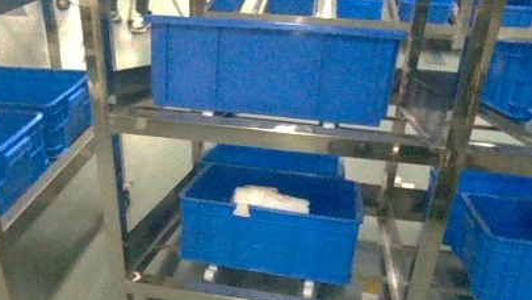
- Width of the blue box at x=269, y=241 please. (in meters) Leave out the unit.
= 0.403
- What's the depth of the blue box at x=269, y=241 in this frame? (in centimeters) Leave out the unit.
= 123.7
